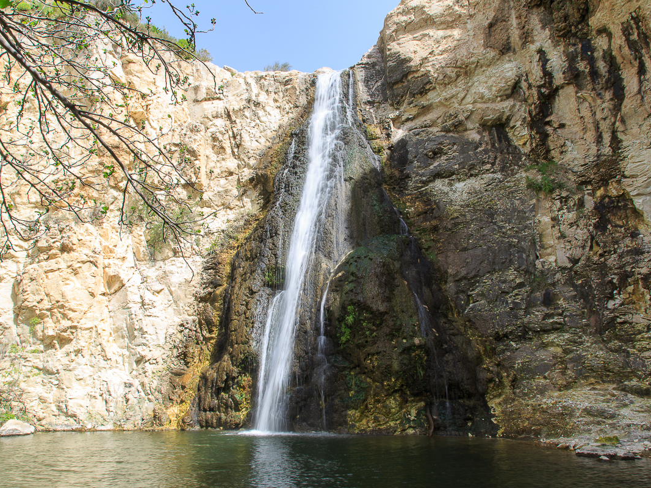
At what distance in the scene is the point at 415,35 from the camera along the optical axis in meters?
13.8

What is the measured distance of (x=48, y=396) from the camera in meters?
10.4

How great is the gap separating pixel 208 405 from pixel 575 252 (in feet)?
28.9

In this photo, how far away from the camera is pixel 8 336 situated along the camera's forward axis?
10.8 metres

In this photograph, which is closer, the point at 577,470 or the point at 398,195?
the point at 577,470

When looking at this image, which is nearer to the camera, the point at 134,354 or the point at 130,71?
the point at 134,354

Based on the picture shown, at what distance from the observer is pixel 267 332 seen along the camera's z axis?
10126mm

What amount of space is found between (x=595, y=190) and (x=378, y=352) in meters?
5.94

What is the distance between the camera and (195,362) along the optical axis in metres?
11.6

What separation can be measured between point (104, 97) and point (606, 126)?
998 cm

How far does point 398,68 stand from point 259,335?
9169 millimetres

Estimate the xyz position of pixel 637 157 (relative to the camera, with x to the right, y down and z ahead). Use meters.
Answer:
(6.44, -1.80, 9.15)

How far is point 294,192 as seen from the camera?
40.9 feet

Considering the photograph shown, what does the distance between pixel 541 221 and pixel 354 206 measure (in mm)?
4499

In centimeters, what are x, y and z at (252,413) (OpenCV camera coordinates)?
(-155, 360, 934)

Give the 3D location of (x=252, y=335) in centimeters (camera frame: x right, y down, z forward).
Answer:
(-169, 211, 1019)

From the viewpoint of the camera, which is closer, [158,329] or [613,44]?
[613,44]

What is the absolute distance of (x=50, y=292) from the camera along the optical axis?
35.7 ft

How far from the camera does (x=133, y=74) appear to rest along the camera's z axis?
14671 mm

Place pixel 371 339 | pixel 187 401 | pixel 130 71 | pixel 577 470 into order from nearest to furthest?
pixel 577 470, pixel 371 339, pixel 187 401, pixel 130 71

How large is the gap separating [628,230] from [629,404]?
3.55 metres

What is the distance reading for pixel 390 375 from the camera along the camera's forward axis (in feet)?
27.8

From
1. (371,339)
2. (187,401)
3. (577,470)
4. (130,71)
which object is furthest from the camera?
(130,71)
